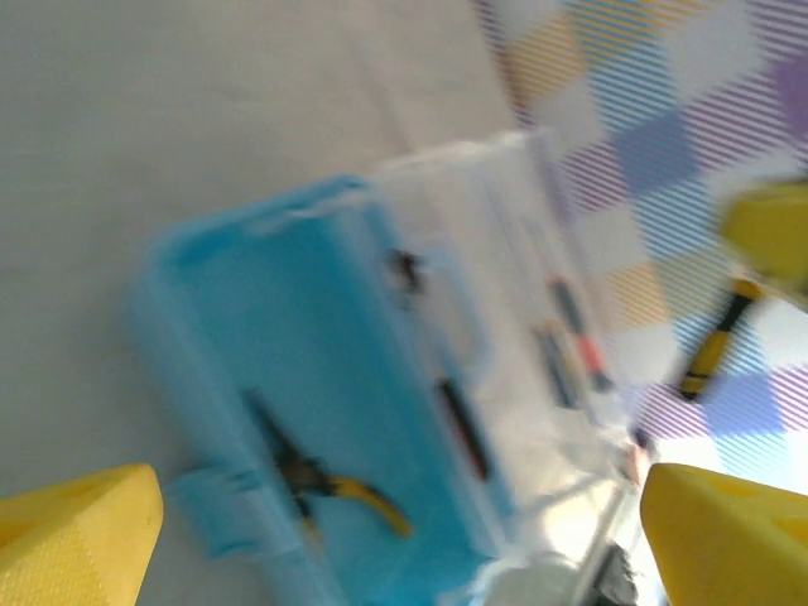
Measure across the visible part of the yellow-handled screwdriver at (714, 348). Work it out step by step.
Real span ≈ 6.0 cm
Edge pixels: (685, 400), (752, 282)
Span in pixels = √((752 - 685)² + (400 - 282)²) = 136 px
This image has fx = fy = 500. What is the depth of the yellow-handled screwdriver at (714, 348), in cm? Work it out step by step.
Depth = focal length × real span / span in pixels = 500 × 6.0 / 136 = 22.1 cm
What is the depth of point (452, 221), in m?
0.48
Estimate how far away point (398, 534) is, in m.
0.34
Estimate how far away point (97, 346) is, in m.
0.25
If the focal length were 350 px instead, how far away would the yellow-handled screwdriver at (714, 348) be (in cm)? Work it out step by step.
Depth = focal length × real span / span in pixels = 350 × 6.0 / 136 = 15.4 cm
